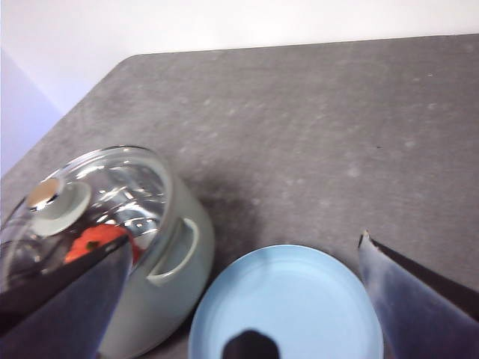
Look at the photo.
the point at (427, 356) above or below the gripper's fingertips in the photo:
below
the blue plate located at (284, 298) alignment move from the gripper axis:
right: 4.6 centimeters, then down: 20.1 centimeters
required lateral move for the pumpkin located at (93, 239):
left
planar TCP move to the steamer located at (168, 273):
left: 7.4 centimeters, then down: 12.9 centimeters
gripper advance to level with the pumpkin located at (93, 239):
23.3 centimeters
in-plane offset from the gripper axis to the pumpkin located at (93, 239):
left: 18.0 centimeters, then down: 14.0 centimeters
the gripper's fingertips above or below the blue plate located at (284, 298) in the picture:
above
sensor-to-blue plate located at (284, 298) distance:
39.4 centimeters
